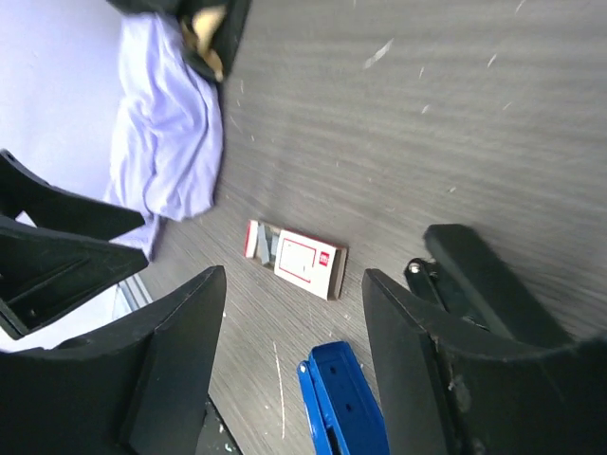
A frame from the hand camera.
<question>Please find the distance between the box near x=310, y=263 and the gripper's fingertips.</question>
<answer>132 mm</answer>
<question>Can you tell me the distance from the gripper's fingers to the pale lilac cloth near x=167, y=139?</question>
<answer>357 mm</answer>
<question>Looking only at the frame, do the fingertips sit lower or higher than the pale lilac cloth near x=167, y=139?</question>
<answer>Lower</answer>
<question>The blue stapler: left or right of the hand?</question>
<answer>Right</answer>
